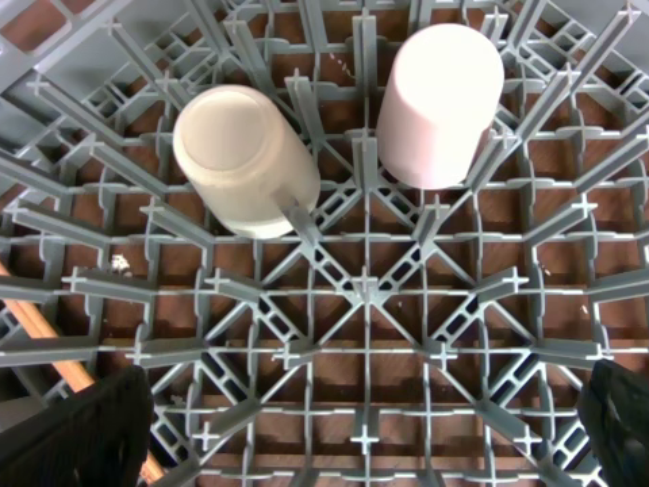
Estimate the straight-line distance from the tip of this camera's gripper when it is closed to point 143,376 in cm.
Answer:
4.7

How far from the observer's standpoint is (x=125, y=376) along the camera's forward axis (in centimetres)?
9.1

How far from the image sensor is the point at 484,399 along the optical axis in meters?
0.27

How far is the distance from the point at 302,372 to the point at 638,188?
10.27 inches

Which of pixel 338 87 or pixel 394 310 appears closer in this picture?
pixel 394 310

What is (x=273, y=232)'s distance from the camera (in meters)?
0.29

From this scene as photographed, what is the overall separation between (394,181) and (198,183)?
0.14 metres

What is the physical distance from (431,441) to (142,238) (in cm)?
24.0

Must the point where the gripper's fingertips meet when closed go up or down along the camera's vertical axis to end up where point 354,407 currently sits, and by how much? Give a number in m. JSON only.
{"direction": "down", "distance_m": 0.072}

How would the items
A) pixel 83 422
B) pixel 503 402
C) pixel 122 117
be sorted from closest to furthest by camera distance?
pixel 83 422
pixel 503 402
pixel 122 117

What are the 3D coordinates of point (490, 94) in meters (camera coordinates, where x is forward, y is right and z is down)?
(0.214, 0.084, -0.075)

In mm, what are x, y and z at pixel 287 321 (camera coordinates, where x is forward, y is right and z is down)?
(295, -24, 52)

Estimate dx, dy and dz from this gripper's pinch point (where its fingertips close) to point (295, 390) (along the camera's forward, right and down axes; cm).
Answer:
(19.9, -2.6, 6.3)

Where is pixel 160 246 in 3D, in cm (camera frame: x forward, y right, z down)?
(32.8, -11.8, 0.2)

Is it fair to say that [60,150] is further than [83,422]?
Yes

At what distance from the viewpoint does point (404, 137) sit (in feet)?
0.80

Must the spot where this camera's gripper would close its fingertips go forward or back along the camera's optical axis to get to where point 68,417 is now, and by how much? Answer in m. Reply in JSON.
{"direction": "back", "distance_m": 0.021}

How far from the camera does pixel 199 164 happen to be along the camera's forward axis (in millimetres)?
223

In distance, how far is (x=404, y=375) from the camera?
0.953 ft

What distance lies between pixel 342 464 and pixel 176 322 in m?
0.15

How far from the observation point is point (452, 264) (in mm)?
293

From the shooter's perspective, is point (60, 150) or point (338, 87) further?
point (60, 150)

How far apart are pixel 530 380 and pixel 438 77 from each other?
0.656 feet

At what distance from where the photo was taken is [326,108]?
33.6 centimetres

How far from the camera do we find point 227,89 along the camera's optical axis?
9.08 inches

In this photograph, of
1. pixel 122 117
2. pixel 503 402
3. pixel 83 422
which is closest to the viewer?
pixel 83 422

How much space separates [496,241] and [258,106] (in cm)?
18.2
